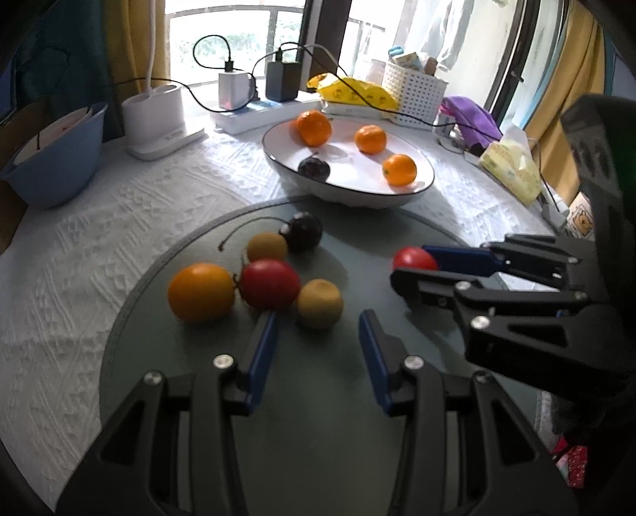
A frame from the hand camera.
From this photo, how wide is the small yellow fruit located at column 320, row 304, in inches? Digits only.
1
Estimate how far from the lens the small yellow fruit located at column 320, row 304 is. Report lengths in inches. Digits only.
5
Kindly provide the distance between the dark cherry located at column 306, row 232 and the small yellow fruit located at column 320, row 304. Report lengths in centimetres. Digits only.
5
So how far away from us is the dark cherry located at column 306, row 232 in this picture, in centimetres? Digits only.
15
